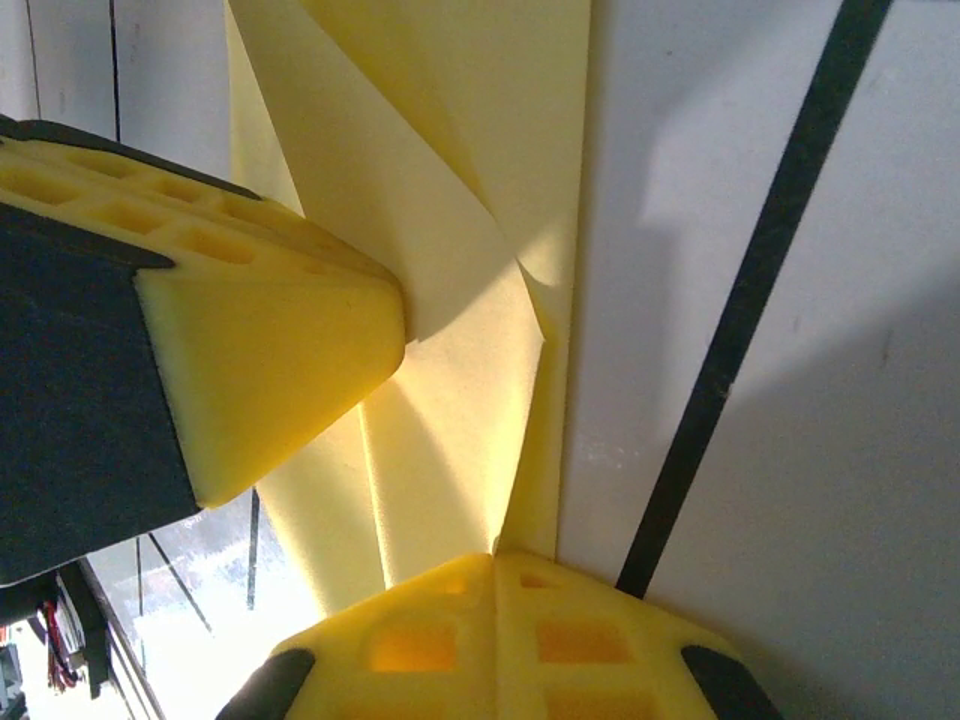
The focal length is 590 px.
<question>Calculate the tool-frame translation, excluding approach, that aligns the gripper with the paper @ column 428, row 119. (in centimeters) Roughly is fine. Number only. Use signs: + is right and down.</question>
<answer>(-1, -7)</answer>
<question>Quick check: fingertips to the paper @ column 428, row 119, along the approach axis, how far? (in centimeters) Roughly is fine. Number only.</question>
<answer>3</answer>
